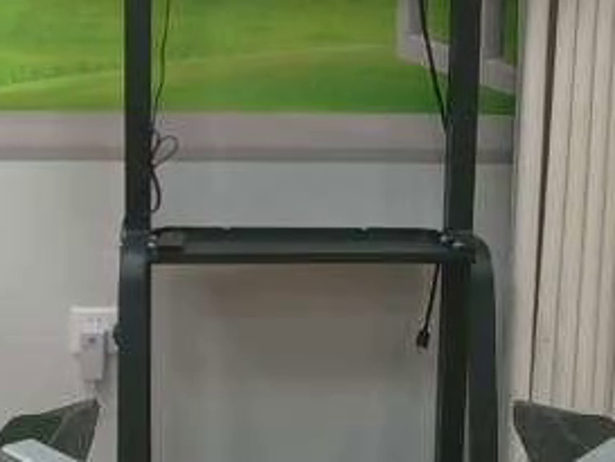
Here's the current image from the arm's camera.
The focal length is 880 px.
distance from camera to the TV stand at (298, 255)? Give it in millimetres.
1247 millimetres

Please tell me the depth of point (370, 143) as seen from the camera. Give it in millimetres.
1531 millimetres

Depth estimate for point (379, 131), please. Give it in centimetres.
153.0 centimetres

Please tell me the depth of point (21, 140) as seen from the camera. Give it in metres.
1.481 metres

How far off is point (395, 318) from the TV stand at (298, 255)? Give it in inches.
15.6 inches

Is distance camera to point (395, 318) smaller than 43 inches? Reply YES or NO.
NO

